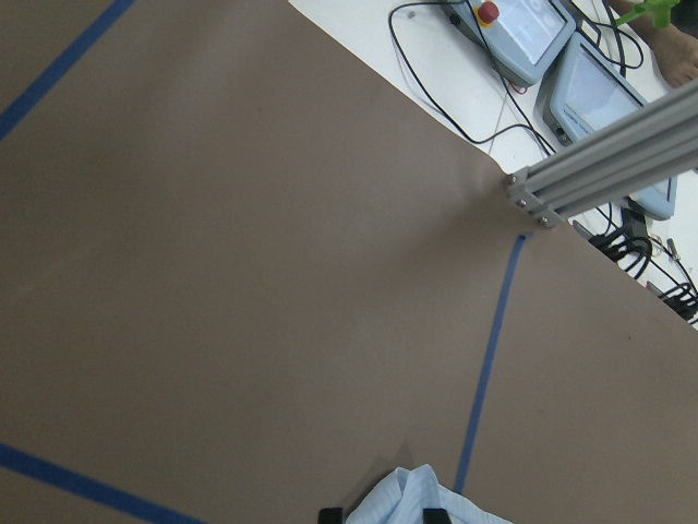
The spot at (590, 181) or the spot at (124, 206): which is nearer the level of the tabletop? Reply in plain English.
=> The one that's lower is the spot at (124, 206).
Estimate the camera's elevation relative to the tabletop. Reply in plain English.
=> The lens's height over the tabletop is 32.8 cm.
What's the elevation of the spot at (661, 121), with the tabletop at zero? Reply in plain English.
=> Relative to the tabletop, the height of the spot at (661, 121) is 15.7 cm.
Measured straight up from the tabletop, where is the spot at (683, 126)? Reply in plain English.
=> Relative to the tabletop, the height of the spot at (683, 126) is 16.7 cm.
